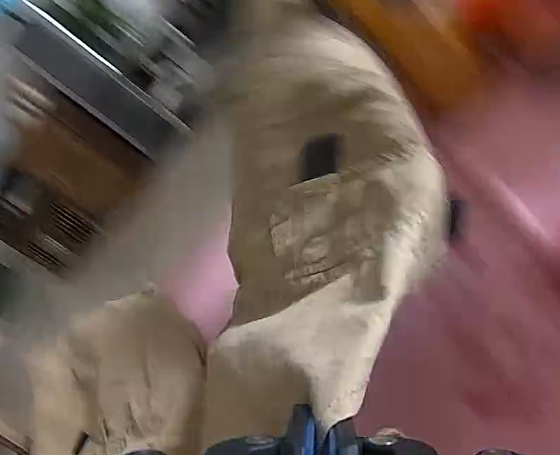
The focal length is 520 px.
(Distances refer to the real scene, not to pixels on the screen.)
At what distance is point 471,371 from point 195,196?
171.4cm

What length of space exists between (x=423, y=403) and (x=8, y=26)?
260.9 cm

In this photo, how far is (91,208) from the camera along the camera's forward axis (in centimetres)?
245.4

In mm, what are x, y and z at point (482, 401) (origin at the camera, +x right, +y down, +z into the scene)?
(97, 82, 226)

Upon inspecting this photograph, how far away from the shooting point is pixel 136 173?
2.419m

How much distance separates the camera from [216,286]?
48.9 cm

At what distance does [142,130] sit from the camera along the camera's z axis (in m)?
2.414

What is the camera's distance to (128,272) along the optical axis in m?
1.999

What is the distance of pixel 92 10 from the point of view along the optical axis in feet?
7.054

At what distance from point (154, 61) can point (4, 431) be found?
80.46 inches

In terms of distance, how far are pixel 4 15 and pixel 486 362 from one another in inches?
102.28

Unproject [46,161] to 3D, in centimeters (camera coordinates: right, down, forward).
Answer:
(-110.6, -33.8, 228.1)

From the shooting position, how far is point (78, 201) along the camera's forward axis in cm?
242.5

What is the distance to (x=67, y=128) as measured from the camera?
2.222m
